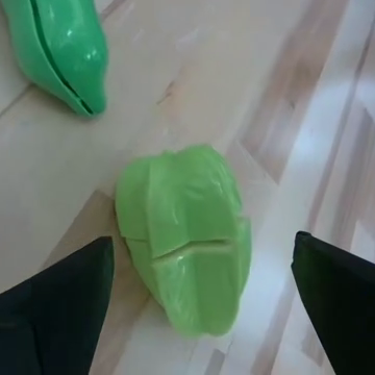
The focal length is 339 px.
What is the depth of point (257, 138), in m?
0.199
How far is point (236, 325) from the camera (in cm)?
16.9
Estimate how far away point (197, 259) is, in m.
0.116
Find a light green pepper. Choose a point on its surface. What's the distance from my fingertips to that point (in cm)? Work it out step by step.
Where the fingertips would meet: at (201, 250), depth ≈ 11.0 cm
Light green pepper: at (188, 250), depth ≈ 11.4 cm
Ahead = object depth − fingertip depth = 11.4 − 11.0 = 0.4 cm
Right of the fingertips ≈ -0.4 cm
Down from the fingertips ≈ 0.1 cm
Straight-line distance = √(ahead² + right² + down²) = √(0.4² + (-0.4)² + 0.1²) = 0.6 cm
